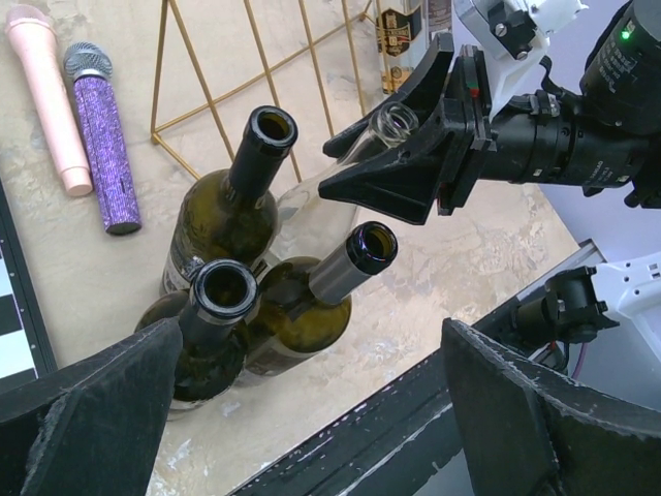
The remaining forward travel before the fingers are even with the dark bottles @ column 210, row 341 is 3.8 cm.
In this image, the dark bottles @ column 210, row 341 sits on the gripper's left.
